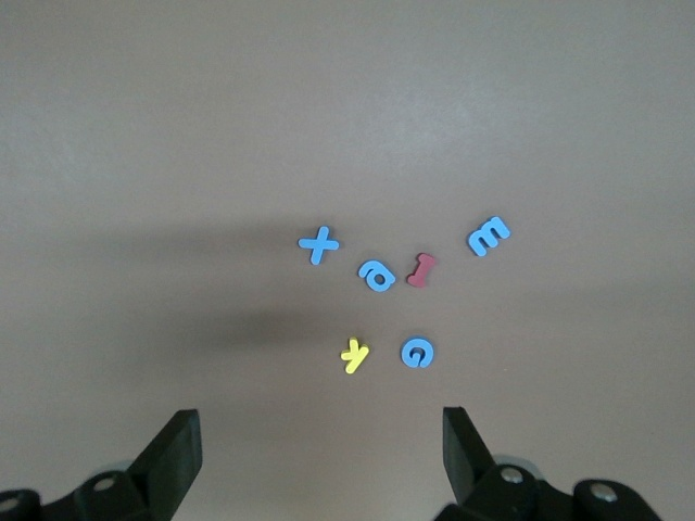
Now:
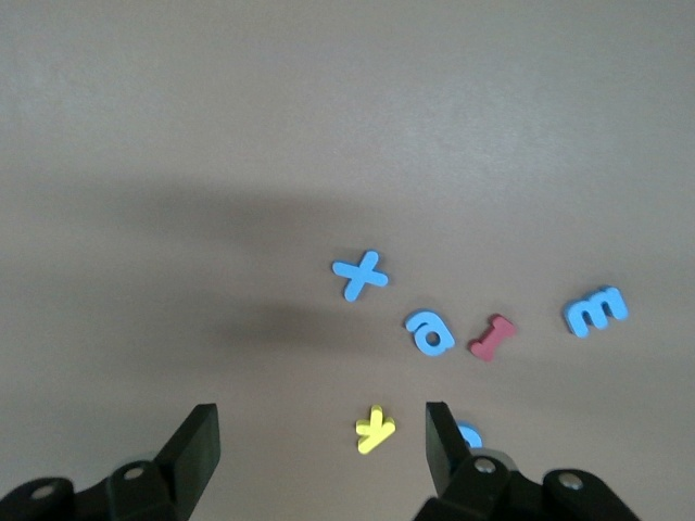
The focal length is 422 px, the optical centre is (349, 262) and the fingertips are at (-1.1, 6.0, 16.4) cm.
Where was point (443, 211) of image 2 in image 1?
[366, 188]
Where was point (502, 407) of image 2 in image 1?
[440, 319]
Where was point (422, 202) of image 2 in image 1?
[351, 185]
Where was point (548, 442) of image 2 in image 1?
[478, 338]
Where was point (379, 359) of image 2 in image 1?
[345, 302]
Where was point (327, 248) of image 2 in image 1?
[292, 230]
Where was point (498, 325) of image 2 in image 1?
[423, 259]
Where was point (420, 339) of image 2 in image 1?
[371, 281]
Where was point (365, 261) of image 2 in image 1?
[320, 234]
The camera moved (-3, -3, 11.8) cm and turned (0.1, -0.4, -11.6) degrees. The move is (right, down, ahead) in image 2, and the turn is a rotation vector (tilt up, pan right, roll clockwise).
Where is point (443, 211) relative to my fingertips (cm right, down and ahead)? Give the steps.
Same point in image 1: (366, 188)
Lens distortion: small
Without the rotation = (366, 188) rotated by (-0.1, 0.4, 11.6) degrees = (383, 194)
Shift in x = 383 - 443 = -60 px
Pixels from centre = 383 - 349 = 34 px
Depth = (focal length · move right - pixels from centre · move ahead) / shift = (422 · (-3) - 34 · 11.8) / (-60) = (-1266 - 401.2) / (-60) = -1667.2 / (-60) = 27.8 cm
Right of the camera = (x - centre x) · depth / focal length = (443 - 349) · 27.8 / 422 = 6.2 cm
Down from the camera = (y - centre y) · depth / focal length = (211 - 262) · 27.8 / 422 = -3.4 cm
From the fingertips = (right, down, depth) - fingertips = (6.2, -3.4, 27.8) - (-1.1, 6.0, 16.4) = (7.3, -9.4, 11.4) cm
Would closing now pinch that exact spot? no
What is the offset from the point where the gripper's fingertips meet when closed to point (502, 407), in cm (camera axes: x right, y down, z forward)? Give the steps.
Same point in image 1: (440, 319)
Lens distortion: small
Without the rotation = (440, 319) rotated by (-0.1, 0.4, 11.6) degrees = (430, 337)
Shift in x = 430 - 502 = -72 px
Pixels from centre = 430 - 349 = 81 px
Depth = (focal length · move right - pixels from centre · move ahead) / shift = (422 · (-3) - 81 · 11.8) / (-72) = (-1266 - 955.8) / (-72) = -2221.8 / (-72) = 30.9 cm
Right of the camera ≈ 11.3 cm
Down from the camera ≈ 10.8 cm
From the fingertips = (right, down, depth) - fingertips = (11.3, 10.8, 30.9) - (-1.1, 6.0, 16.4) = (12.4, 4.8, 14.5) cm
Would closing now pinch that exact spot? no
